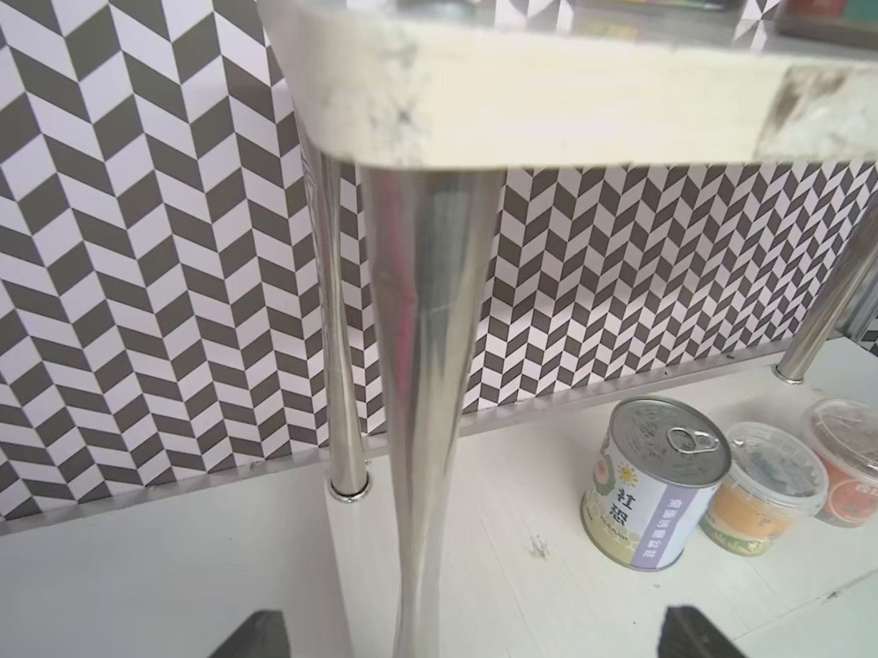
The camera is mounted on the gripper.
axial distance tip to the can at pixel (664, 452)	7 inches
gripper move toward the chrome leg at pixel (426, 314)	0 inches left, then 2 inches up, then 1 inch forward
the can at pixel (664, 452) lateral offset	5 inches right
